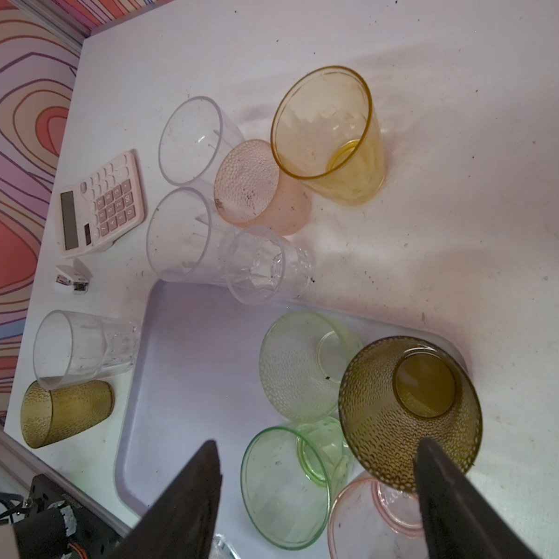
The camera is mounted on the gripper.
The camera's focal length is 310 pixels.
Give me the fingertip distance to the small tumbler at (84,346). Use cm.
It's 36.2cm.
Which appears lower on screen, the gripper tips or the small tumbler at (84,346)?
The gripper tips are lower in the frame.
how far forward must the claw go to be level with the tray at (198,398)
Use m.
0.205m along the approach axis.
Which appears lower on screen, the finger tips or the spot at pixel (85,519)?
The spot at pixel (85,519) is lower in the image.
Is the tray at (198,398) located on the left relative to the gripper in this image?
Yes.
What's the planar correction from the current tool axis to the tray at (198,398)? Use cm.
Move 12.8cm to the left and 19.1cm down.
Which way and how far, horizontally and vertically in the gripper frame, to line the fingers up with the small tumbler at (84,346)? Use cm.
Move 25.2cm to the left and 13.3cm down.
